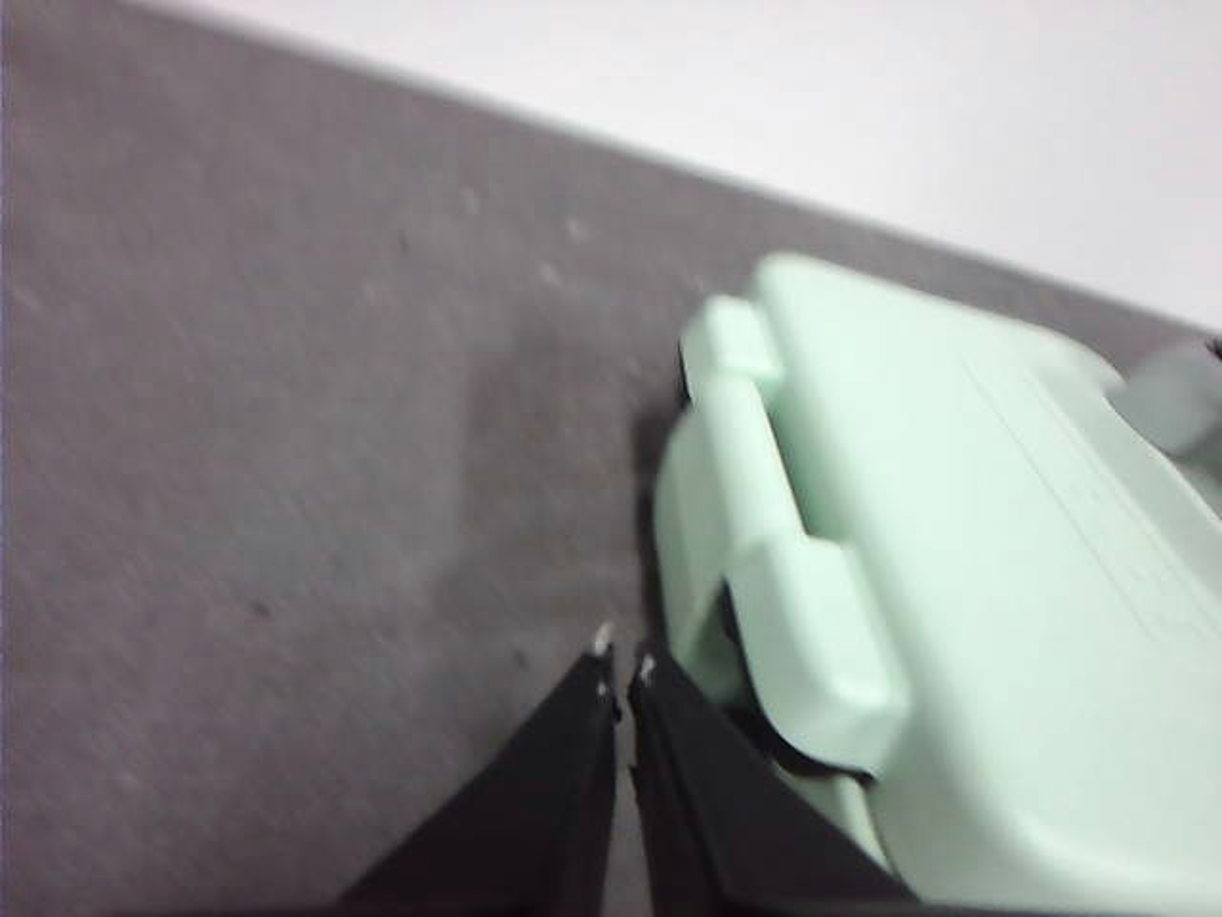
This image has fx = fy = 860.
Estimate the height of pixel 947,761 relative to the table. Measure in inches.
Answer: approx. 3.1 inches
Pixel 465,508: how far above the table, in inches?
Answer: approx. 0.0 inches
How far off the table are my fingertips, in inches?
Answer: approx. 4.3 inches
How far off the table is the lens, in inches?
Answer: approx. 7.9 inches
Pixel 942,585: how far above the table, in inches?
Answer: approx. 3.4 inches
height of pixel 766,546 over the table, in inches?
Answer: approx. 2.9 inches
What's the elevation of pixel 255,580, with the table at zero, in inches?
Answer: approx. 0.0 inches
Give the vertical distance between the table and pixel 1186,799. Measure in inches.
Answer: approx. 3.5 inches
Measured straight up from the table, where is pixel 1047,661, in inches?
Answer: approx. 3.5 inches
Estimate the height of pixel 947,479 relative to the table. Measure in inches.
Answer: approx. 3.5 inches
